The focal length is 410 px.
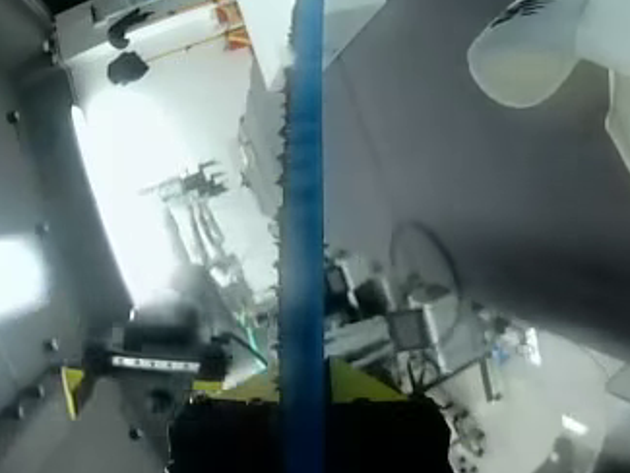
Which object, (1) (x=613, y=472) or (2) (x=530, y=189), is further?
(1) (x=613, y=472)

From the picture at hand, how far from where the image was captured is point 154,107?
431.0 cm

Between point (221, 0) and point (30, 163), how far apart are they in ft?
9.80

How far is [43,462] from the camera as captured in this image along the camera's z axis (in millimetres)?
2067

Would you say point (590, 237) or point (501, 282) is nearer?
point (590, 237)

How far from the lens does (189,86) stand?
4372 millimetres

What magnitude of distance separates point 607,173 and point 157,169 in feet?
15.02

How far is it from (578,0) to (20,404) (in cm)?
332.8

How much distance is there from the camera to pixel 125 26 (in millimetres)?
4124

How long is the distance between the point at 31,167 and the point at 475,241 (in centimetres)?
476.5

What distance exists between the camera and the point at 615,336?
0.871ft

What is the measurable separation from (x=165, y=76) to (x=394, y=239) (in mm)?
4488

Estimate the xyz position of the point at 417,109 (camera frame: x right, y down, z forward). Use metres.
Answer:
(0.121, -0.148, 0.455)

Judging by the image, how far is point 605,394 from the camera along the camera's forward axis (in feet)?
2.70

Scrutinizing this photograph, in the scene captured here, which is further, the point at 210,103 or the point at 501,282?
the point at 210,103

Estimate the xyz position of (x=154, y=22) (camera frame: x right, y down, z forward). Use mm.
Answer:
(-1968, -2567, 4206)

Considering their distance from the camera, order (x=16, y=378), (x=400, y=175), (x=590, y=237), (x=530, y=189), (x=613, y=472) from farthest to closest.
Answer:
1. (x=16, y=378)
2. (x=613, y=472)
3. (x=400, y=175)
4. (x=530, y=189)
5. (x=590, y=237)

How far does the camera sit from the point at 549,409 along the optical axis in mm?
1654

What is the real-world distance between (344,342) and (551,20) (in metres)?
2.26

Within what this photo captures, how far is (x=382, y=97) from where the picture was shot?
1.740ft

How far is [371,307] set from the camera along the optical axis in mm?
2601

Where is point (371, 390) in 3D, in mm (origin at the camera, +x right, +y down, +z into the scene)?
(13, 36, 90)

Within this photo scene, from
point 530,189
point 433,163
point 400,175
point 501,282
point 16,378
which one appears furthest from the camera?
point 16,378
